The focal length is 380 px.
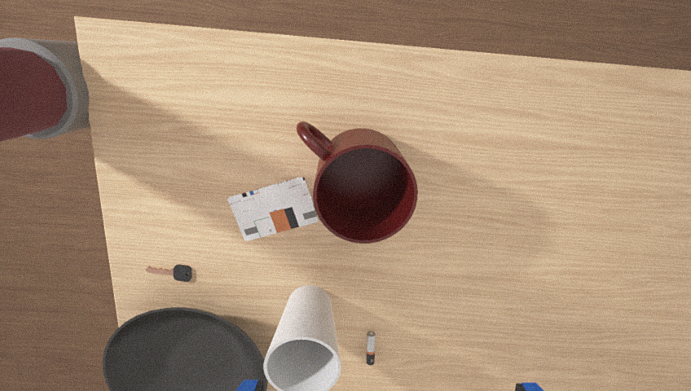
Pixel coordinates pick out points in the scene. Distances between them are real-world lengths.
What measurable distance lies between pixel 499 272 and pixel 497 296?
0.032 metres

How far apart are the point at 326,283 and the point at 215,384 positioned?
0.670 feet

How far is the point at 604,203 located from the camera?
41.6cm

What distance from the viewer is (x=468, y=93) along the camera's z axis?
0.374m

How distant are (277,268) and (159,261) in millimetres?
133

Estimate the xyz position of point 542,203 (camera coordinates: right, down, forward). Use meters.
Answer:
(0.214, 0.008, 0.415)

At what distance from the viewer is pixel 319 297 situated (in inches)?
16.64

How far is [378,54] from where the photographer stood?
0.360 m

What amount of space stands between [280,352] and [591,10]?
1144 millimetres

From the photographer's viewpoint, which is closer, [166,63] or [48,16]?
[166,63]

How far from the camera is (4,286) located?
1.253 m

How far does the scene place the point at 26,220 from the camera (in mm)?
1176

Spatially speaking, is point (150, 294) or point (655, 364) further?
point (655, 364)

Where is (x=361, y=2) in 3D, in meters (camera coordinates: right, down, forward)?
(0.041, -0.502, 0.988)

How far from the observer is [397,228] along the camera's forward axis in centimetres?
33.6

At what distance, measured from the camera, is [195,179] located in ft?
1.309

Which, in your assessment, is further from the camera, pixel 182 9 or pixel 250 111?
pixel 182 9
